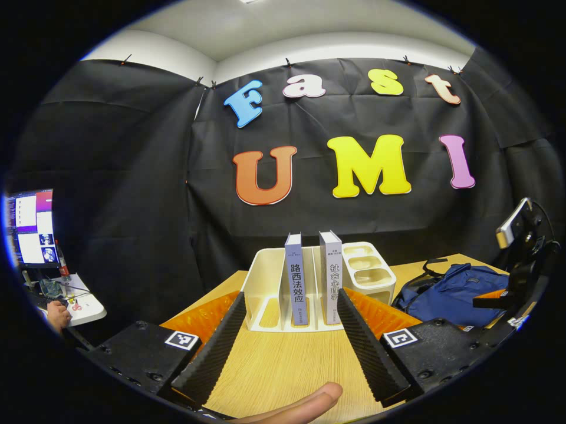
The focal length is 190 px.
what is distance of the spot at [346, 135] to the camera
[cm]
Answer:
About 73.9 centimetres.
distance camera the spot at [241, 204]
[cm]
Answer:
Maybe 85.0 centimetres.
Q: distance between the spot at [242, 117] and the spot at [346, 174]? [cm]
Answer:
Roughly 64.3 centimetres in a straight line.
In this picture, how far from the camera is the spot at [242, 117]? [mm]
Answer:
About 874 millimetres.
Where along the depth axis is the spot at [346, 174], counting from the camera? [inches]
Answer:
That's 29.5 inches.
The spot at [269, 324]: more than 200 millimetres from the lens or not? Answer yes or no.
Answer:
yes
